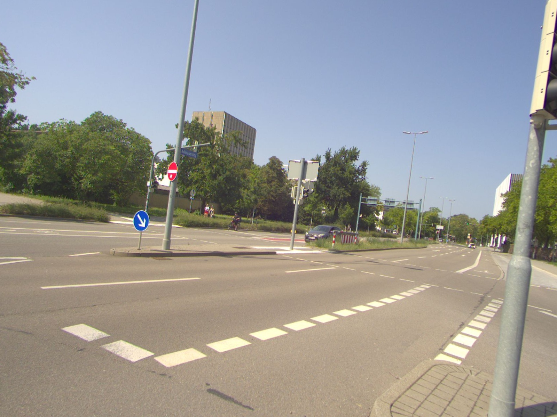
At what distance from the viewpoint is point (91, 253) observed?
924 centimetres

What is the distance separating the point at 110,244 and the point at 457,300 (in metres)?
10.7

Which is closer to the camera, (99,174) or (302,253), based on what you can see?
(302,253)

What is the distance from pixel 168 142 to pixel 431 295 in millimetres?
36575

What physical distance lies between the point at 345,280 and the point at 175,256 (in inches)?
200

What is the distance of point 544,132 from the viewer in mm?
2677

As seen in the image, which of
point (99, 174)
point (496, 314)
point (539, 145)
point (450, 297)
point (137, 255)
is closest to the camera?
point (539, 145)

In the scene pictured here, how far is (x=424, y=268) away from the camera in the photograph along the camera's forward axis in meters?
15.7

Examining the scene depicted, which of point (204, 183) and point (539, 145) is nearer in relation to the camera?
point (539, 145)

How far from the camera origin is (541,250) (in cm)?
6356

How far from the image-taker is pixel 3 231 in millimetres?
11823

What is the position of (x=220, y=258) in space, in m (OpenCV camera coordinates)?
(-1.91, 1.57, 11.32)

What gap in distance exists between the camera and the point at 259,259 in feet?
39.5

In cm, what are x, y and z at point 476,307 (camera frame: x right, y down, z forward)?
(471, 226, 807)

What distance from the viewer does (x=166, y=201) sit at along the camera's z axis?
50974 mm

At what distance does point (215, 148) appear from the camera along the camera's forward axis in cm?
4035

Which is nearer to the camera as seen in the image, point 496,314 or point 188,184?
point 496,314

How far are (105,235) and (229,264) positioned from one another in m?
7.60

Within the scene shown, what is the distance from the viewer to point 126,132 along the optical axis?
97.2ft

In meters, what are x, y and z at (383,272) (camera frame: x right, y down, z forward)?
(3.84, 2.28, 12.52)

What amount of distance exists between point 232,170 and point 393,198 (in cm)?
3361

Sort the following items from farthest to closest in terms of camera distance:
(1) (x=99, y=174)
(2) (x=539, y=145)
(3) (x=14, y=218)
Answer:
1. (1) (x=99, y=174)
2. (3) (x=14, y=218)
3. (2) (x=539, y=145)

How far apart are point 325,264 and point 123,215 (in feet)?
69.5
